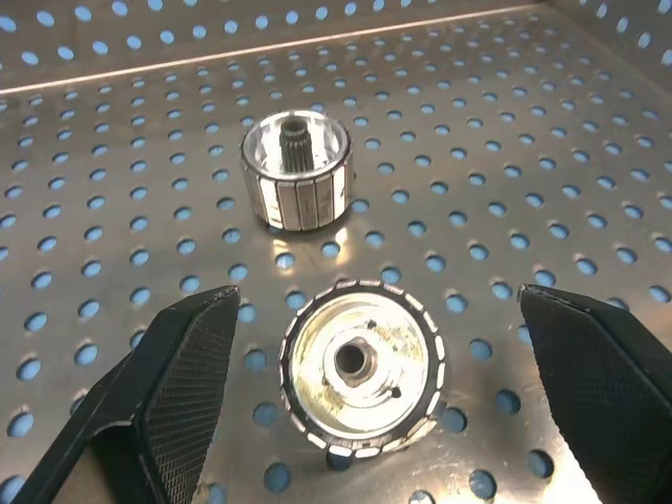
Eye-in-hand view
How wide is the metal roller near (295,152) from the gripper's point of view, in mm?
39 millimeters
